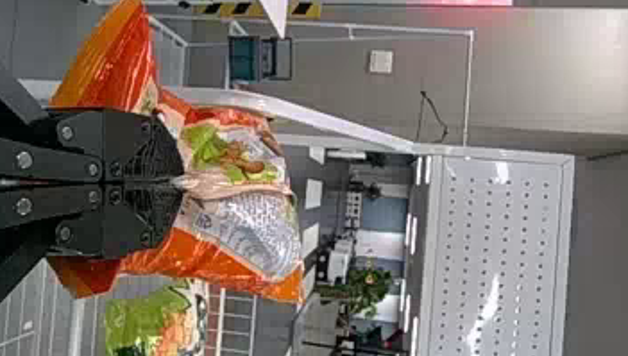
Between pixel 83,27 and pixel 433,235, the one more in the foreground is pixel 433,235.
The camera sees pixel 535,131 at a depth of 2.05 meters.
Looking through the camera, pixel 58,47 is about 1.40 meters away.
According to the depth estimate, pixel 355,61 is 2.20 meters from the camera.
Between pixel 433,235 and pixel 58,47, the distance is 1.50 meters.
